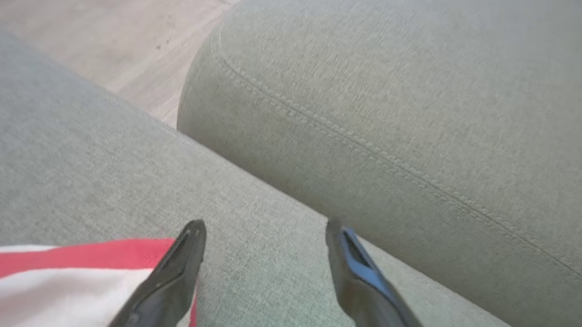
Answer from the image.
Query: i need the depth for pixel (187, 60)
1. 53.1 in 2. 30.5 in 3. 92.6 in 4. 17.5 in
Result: 2
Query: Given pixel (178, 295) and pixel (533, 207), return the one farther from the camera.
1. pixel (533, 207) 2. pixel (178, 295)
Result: 1
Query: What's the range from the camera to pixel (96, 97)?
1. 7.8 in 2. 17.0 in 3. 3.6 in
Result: 1
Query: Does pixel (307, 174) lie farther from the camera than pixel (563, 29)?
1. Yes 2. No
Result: 2
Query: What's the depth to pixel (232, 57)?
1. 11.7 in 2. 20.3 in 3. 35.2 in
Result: 1
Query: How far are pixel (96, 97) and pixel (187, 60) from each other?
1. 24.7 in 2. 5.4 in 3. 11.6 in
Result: 1
